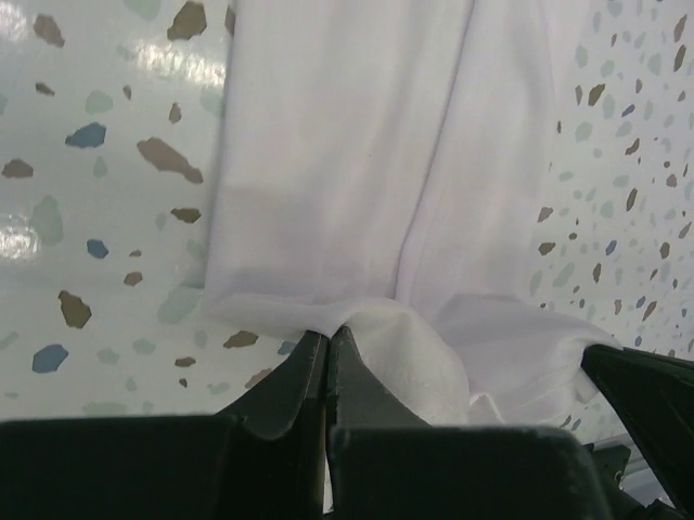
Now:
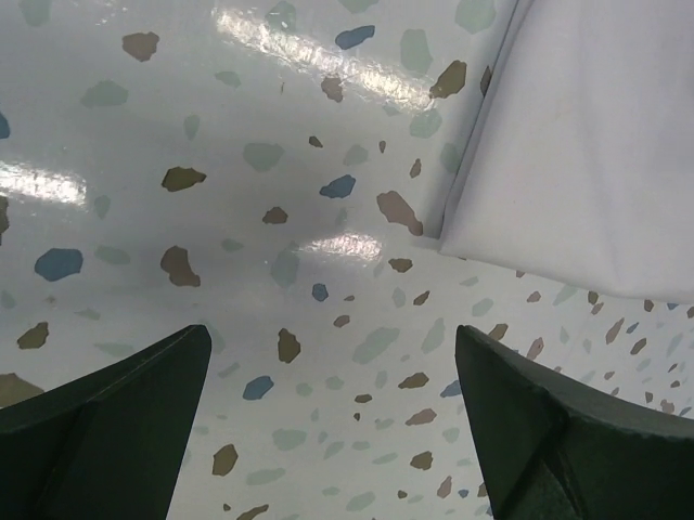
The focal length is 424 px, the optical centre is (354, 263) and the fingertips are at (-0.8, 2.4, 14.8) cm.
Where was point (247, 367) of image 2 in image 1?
[29, 336]
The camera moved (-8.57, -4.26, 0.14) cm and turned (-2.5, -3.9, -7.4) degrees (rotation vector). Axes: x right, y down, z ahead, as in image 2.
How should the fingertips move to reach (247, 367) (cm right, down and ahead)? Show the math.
Same point in image 1: (29, 336)
Lens distortion: small
Corrected for the turn = (29, 336) rotated by (2.5, 3.9, 7.4) degrees = (69, 276)
Parallax in x = 69 - 247 = -178 px
Pixels from centre = 69 - 354 = -285 px
Depth = (focal length * move right - pixels from centre * move ahead) / parallax = (424 * (-8.57) - (-285) * 0.14) / (-178) = (-3633.68 - (-39.9)) / (-178) = -3593.78 / (-178) = 20.2 cm
Right of the camera = (x - centre x) * depth / focal length = (247 - 354) * 20.2 / 424 = -5.1 cm
Down from the camera = (y - centre y) * depth / focal length = (367 - 263) * 20.2 / 424 = 5.0 cm
From the fingertips = (right, down, depth) - fingertips = (-5.1, 5.0, 20.2) - (-0.8, 2.4, 14.8) = (-4.3, 2.6, 5.4) cm
Between the fingers? no
